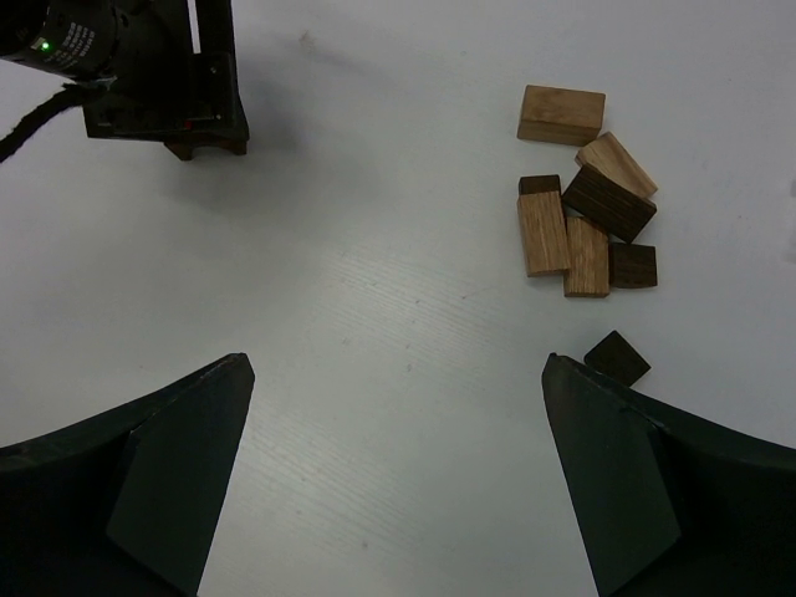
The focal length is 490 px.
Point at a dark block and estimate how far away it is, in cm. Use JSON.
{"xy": [612, 357], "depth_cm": 33.9}
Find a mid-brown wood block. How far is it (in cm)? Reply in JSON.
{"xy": [565, 117], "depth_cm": 36.3}
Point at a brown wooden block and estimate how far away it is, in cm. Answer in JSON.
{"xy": [592, 193], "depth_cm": 34.7}
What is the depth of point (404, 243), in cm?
38.9
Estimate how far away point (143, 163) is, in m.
0.429
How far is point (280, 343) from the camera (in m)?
0.385
